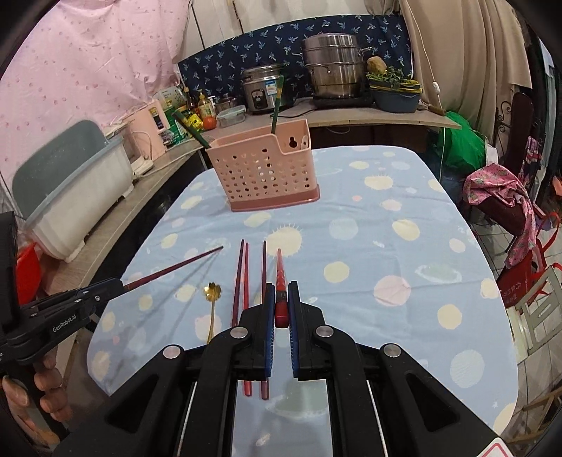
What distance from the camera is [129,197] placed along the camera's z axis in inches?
21.03

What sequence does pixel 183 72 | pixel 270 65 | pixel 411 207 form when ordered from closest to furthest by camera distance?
1. pixel 411 207
2. pixel 270 65
3. pixel 183 72

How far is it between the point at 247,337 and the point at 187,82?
162.3cm

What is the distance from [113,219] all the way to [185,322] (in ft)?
1.298

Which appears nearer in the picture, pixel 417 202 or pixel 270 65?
pixel 417 202

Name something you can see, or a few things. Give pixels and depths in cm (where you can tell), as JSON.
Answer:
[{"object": "light blue spotted cloth", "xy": [386, 246], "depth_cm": 29.0}, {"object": "bright red chopstick", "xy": [280, 278]}, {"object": "gold flower-shaped spoon", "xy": [213, 299], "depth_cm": 29.5}, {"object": "rice cooker", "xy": [263, 90], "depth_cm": 88.3}]

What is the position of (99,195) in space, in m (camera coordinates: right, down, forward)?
(-0.502, -0.111, 0.432)

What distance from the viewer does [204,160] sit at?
0.881 metres

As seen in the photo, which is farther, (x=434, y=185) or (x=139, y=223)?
(x=139, y=223)

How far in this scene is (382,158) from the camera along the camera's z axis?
1.589 feet

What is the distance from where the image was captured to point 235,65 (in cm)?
101.7

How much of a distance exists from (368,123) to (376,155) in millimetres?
277

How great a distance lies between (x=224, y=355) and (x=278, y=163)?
0.344 metres

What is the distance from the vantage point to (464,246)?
25.0 centimetres

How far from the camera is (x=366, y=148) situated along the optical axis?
541 millimetres

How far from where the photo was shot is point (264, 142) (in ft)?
1.095

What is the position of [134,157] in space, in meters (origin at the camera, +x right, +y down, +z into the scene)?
(-0.598, -0.319, 0.690)

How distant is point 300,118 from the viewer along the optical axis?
2.608 feet
